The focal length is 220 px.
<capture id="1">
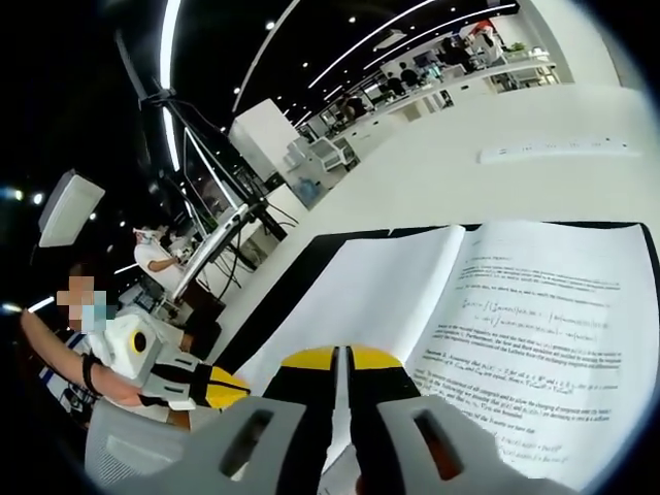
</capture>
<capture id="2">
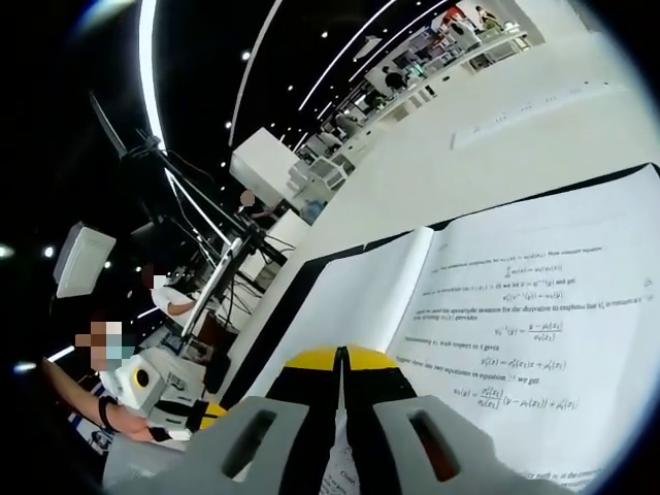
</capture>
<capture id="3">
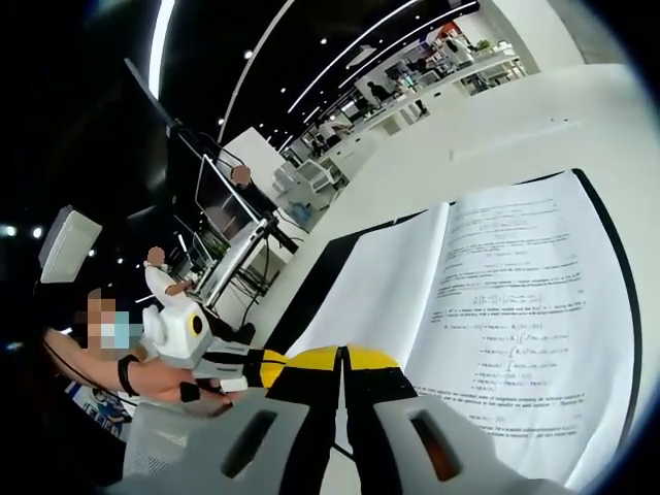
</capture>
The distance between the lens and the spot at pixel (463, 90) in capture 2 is 38.2 cm.
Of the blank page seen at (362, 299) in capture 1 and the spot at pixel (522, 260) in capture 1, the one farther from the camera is the blank page seen at (362, 299) in capture 1.
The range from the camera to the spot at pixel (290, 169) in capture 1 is 396.0 cm.
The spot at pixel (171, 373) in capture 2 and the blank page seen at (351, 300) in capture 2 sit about 82.3 cm from each other.
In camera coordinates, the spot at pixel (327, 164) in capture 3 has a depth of 316.8 cm.
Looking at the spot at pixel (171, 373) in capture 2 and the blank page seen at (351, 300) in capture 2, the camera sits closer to the blank page seen at (351, 300) in capture 2.
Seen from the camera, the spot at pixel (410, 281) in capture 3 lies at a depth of 22.0 cm.
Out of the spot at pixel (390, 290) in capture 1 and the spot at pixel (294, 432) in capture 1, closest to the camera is the spot at pixel (294, 432) in capture 1.
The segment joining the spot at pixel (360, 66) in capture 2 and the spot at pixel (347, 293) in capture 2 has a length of 617.3 cm.
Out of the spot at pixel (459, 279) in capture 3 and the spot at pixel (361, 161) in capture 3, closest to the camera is the spot at pixel (459, 279) in capture 3.
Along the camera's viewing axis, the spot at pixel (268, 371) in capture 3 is 21.5 cm out.
